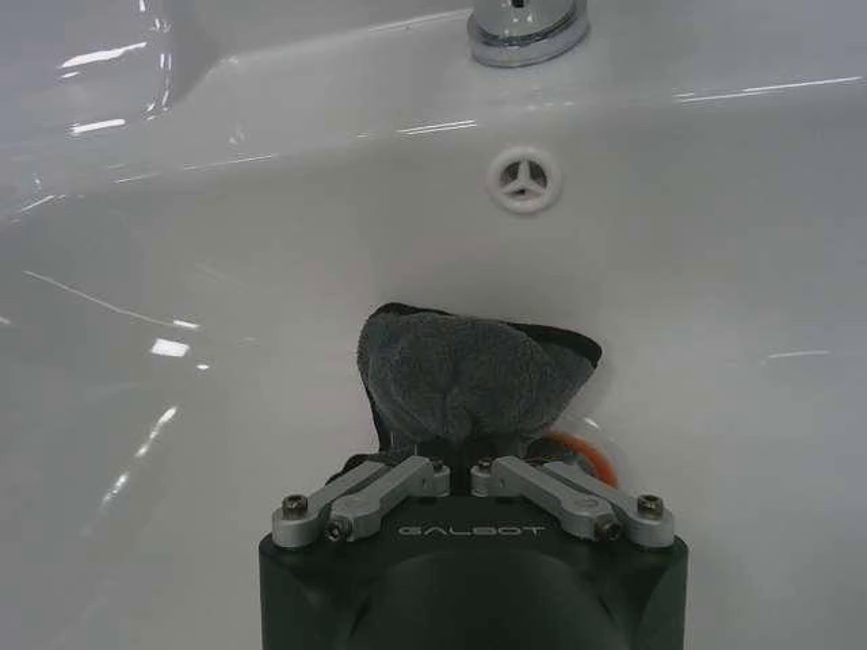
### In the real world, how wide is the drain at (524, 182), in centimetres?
2.8

